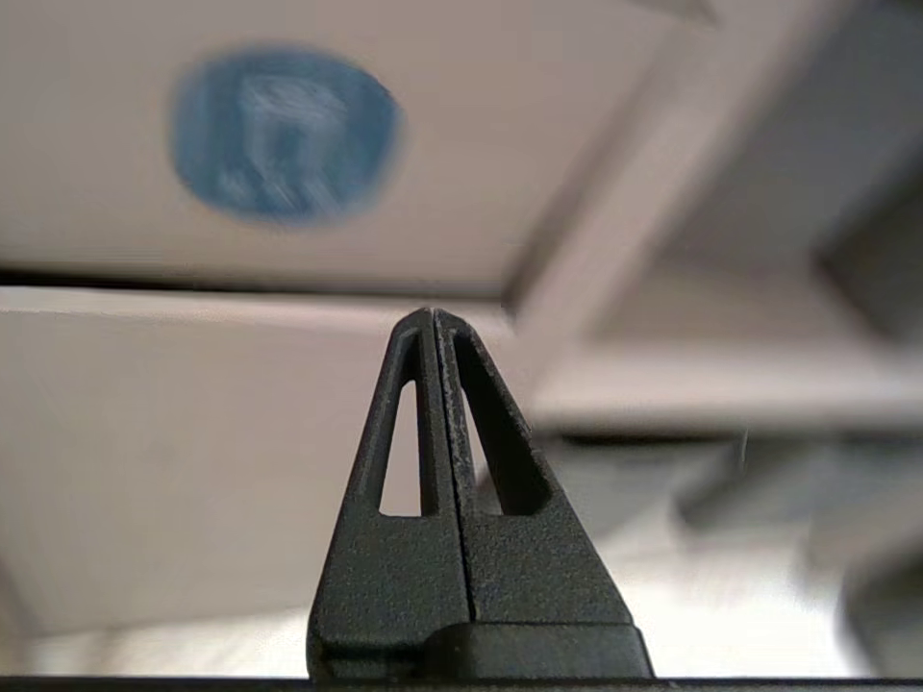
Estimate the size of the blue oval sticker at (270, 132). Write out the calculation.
Real size ≈ 9.7 cm
Opposite edges: (172, 120), (393, 148)
Size in pixels = sqrt((393 - 172)^2 + (148 - 120)^2) = 223 px
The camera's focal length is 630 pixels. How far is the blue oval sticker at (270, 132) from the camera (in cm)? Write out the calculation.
Depth = focal length * real size / size in pixels = 630 * 9.7 / 223 = 27.4 cm
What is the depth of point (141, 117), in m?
0.255
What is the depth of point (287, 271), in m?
0.353
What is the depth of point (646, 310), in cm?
60.4
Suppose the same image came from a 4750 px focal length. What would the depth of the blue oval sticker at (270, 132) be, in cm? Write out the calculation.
Depth = focal length * real size / size in pixels = 4750 * 9.7 / 223 = 206.6 cm
